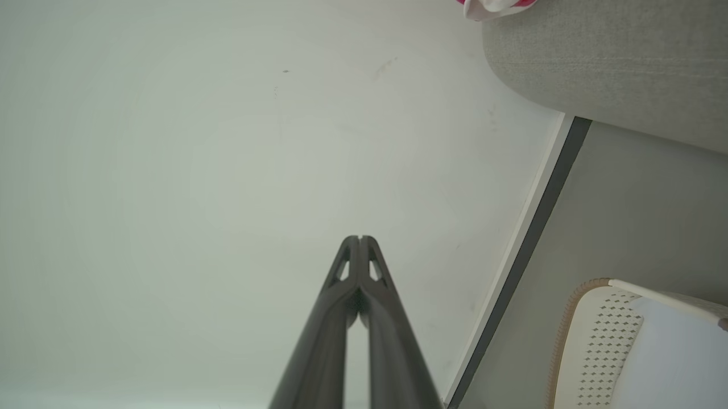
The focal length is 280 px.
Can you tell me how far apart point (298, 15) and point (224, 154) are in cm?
27.7

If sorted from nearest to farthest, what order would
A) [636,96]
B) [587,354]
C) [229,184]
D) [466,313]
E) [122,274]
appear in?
[636,96] < [587,354] < [229,184] < [122,274] < [466,313]

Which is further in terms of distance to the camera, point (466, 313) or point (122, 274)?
point (466, 313)

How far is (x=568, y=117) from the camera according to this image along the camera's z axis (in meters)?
0.524

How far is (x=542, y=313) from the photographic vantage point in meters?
0.637

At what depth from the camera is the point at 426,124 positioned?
0.525 m

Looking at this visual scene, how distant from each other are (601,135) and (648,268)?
0.875 feet

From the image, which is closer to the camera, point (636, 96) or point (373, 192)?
point (636, 96)

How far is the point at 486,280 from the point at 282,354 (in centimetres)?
60.7

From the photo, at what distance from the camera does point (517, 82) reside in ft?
1.024

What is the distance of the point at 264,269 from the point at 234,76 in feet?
1.350

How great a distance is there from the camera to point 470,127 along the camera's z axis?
1.752 feet

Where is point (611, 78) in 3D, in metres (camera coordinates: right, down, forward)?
(0.181, -0.107, 0.186)

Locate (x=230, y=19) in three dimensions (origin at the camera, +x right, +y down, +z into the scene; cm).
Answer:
(-20.9, -33.5, 42.9)

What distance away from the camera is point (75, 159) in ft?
1.656

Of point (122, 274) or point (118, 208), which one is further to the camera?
point (122, 274)

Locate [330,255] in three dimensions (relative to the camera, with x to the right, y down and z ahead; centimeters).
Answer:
(-7.1, 6.6, 63.6)

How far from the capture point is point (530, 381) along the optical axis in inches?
25.68

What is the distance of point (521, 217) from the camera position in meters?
0.632

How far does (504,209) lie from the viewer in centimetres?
62.4

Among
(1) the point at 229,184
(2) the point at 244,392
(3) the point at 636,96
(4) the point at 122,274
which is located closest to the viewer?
(3) the point at 636,96

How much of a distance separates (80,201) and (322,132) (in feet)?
1.710

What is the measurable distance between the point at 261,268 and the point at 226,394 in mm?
532
